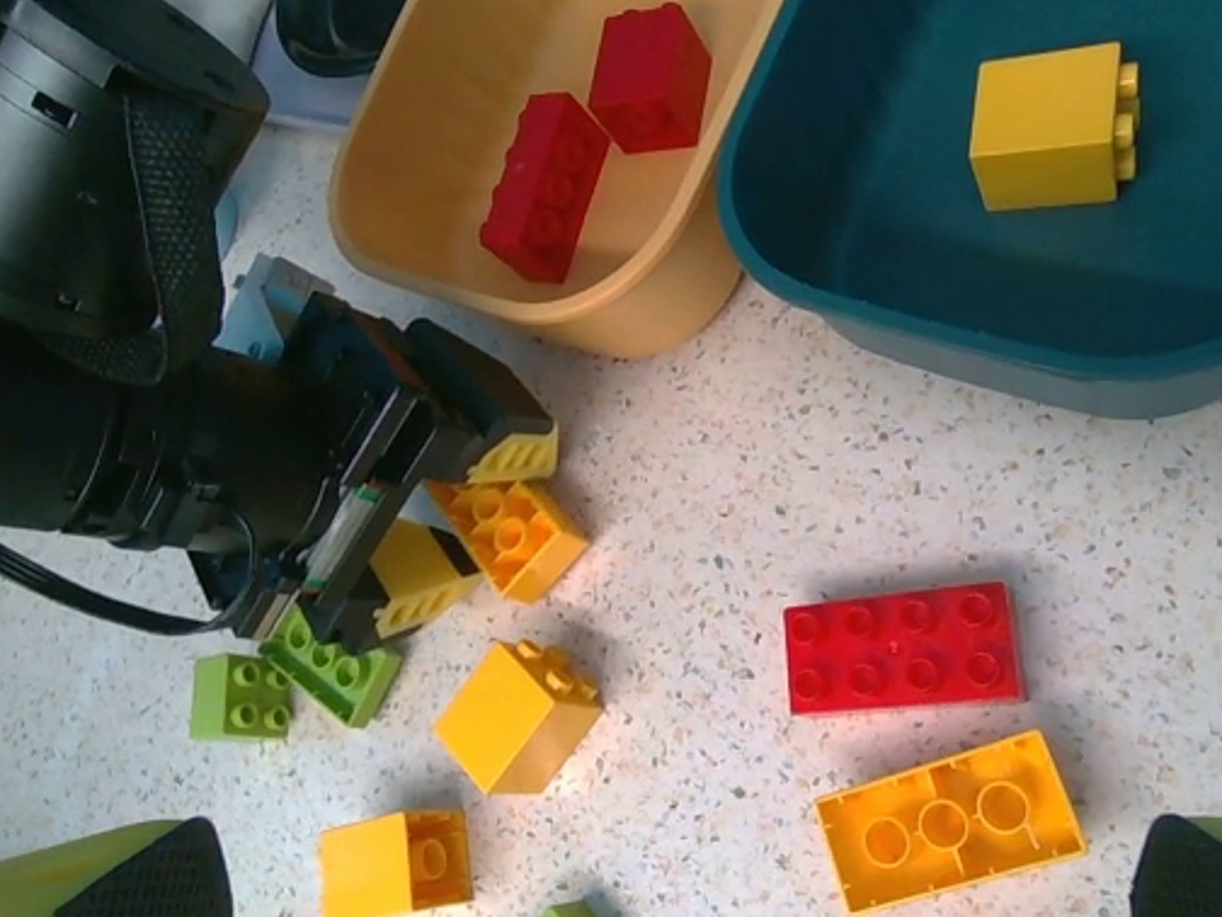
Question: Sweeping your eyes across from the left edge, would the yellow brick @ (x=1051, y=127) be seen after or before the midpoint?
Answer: after

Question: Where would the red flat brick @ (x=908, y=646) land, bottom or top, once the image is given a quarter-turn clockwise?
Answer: bottom

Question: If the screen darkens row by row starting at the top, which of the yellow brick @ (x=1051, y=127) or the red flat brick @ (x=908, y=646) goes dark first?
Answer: the yellow brick

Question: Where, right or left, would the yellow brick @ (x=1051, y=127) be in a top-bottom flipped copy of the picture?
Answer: right

